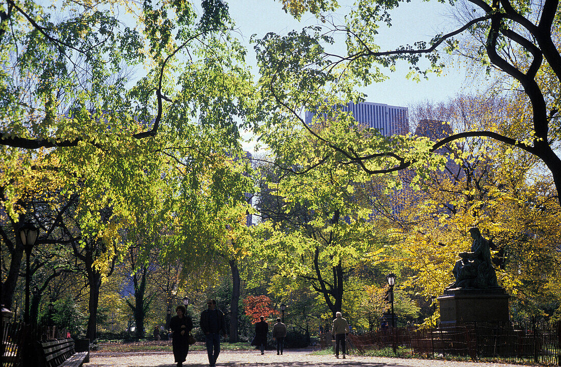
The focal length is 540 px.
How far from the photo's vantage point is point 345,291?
113 ft

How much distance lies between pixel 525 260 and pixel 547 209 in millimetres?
4494

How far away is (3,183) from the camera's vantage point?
1540 cm

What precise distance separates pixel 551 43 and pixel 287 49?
258 inches

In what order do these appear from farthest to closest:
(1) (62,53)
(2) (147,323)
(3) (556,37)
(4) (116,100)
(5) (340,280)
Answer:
(2) (147,323)
(5) (340,280)
(3) (556,37)
(4) (116,100)
(1) (62,53)

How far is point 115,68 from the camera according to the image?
15102 mm

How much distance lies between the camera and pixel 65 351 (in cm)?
1343

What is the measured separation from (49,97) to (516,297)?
73.3 ft

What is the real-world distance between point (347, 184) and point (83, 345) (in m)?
11.6

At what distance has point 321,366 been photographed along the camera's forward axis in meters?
15.2

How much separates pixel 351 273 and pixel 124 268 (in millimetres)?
20345

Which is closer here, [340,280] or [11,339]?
[11,339]

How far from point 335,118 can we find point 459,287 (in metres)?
6.62

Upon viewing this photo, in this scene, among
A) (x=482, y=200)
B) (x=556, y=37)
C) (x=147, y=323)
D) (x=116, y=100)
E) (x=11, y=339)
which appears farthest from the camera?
(x=147, y=323)

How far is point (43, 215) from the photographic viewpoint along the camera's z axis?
2606 centimetres

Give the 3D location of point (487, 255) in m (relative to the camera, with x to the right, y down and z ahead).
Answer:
(6.54, 2.26, 17.09)

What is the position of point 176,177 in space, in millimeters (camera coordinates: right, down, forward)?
(-3647, -223, 18953)

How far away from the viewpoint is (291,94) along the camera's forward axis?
15.9 m

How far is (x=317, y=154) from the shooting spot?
16359mm

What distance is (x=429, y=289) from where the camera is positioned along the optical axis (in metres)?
22.2

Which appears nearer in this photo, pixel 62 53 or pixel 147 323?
pixel 62 53

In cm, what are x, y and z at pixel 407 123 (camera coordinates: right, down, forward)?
(992, -469, 4241)

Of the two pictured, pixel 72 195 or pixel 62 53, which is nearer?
pixel 62 53
